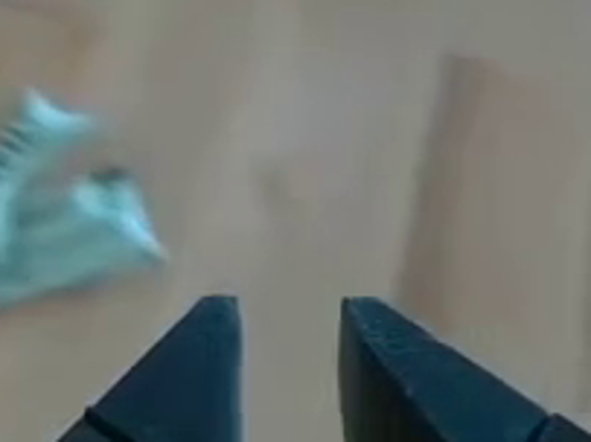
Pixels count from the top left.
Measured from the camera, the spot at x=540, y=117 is 24.0 cm away.
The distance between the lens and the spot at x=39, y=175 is 22.7 cm.
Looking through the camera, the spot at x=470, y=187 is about 23.2 cm away.
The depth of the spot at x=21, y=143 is 22.1 cm.
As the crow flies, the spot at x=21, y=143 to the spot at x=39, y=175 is 1.0 cm.
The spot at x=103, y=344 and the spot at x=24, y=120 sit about 5.8 cm from each other.
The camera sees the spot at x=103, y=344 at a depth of 21.3 cm.
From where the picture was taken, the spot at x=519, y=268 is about 22.4 cm away.
